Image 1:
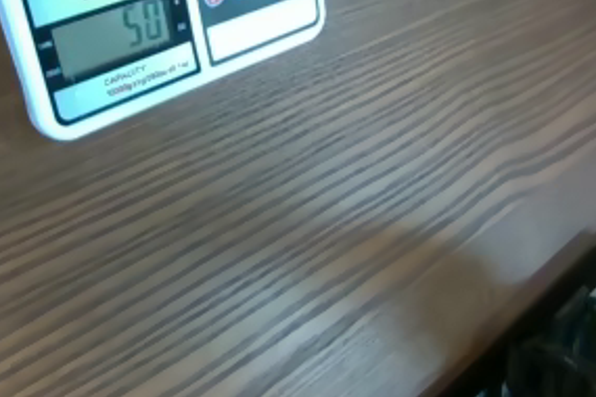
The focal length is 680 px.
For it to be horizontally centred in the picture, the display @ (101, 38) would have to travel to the right.
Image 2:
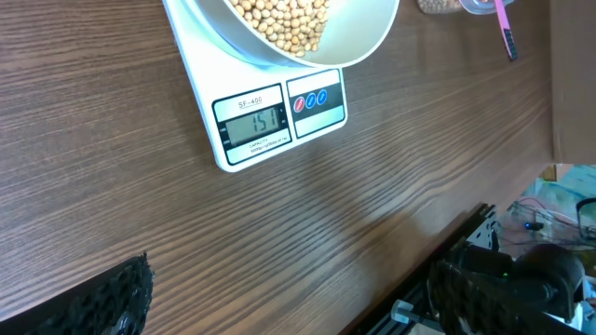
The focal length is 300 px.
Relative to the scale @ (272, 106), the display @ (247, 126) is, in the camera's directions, 2.0 centimetres left, 1.9 centimetres down and 1.1 centimetres back.
